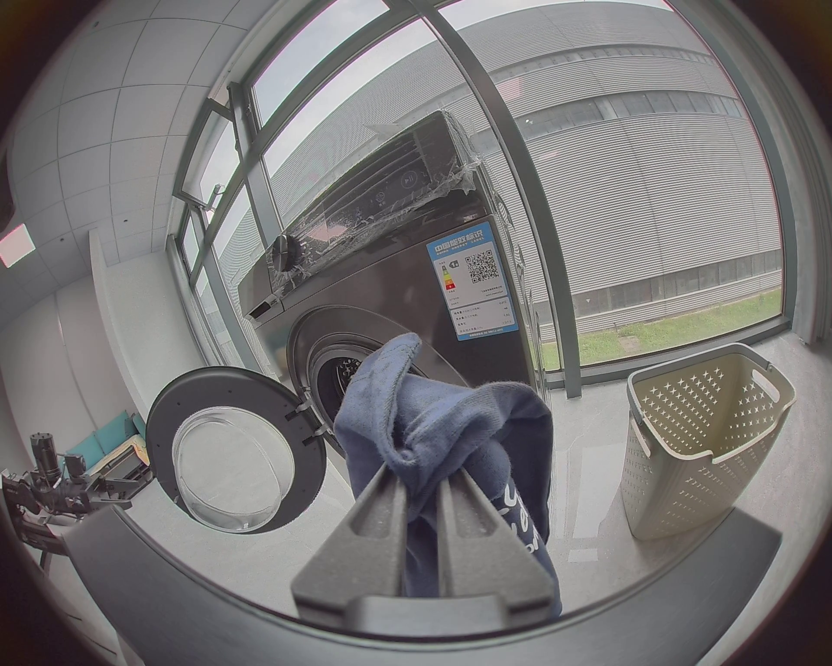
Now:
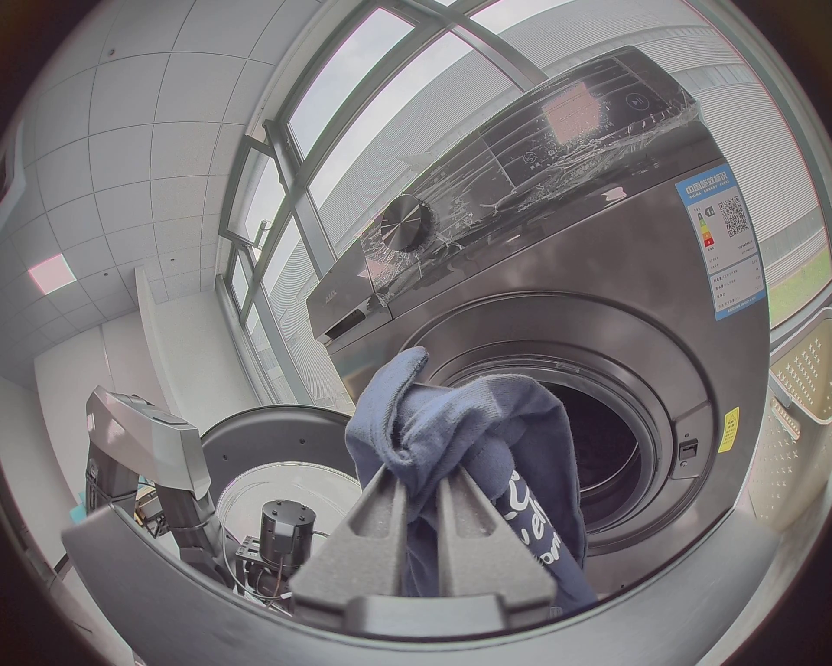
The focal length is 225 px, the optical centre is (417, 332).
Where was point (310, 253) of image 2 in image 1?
[257, 223]
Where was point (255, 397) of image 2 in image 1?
[203, 360]
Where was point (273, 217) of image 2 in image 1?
[227, 183]
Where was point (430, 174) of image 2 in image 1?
[298, 220]
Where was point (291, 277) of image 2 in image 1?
[240, 243]
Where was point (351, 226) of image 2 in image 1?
[298, 200]
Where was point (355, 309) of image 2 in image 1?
[263, 301]
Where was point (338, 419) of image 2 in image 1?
[255, 376]
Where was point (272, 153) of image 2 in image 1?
[232, 117]
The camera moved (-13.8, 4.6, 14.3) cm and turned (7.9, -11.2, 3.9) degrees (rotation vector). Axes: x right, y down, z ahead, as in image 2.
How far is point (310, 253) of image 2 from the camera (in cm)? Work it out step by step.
Match in image 1: (257, 223)
Lens distortion: too large to triangulate
Depth by eye ≈ 138.5 cm
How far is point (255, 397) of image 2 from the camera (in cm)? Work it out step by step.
Match in image 1: (203, 360)
Lens distortion: too large to triangulate
Depth by eye ≈ 284.1 cm
